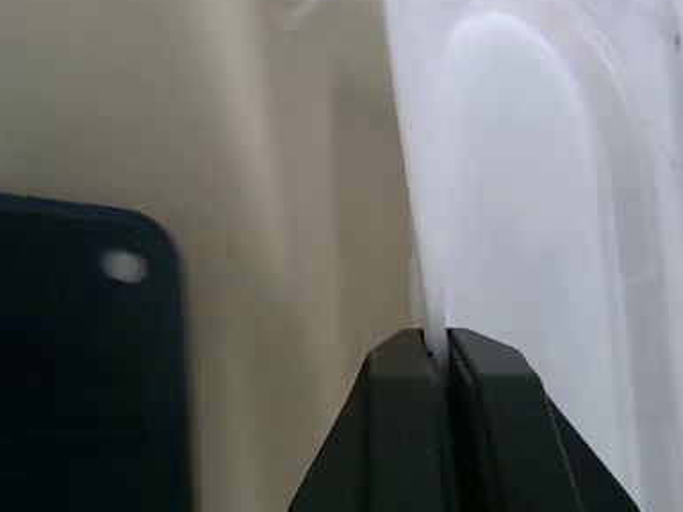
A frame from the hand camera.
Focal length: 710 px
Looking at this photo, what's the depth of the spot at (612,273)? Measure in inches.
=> Maybe 5.9 in.
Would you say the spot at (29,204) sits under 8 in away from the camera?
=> Yep.
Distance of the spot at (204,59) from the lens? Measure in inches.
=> Estimated at 6.8 in.
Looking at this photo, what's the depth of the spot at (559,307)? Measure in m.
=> About 0.142 m.
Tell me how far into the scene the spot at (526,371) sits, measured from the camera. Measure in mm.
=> It's about 77 mm away.
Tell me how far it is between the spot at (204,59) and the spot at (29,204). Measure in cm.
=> Just about 6.1 cm.
